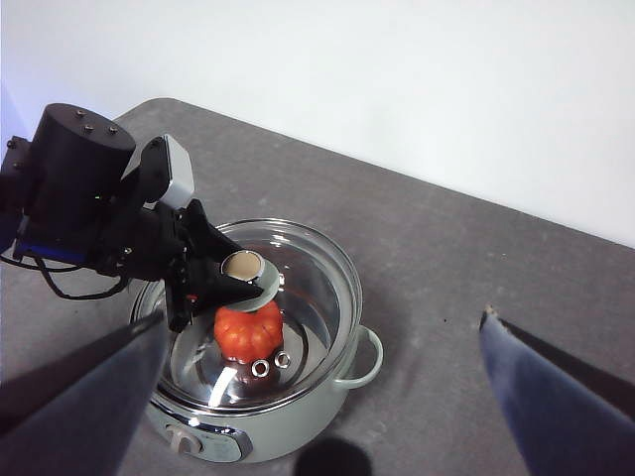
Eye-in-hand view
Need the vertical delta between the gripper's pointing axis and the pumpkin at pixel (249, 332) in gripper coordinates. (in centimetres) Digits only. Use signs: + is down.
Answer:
20.1
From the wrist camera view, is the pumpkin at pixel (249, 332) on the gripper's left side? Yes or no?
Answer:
Yes.
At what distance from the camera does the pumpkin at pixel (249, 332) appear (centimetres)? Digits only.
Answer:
48.7
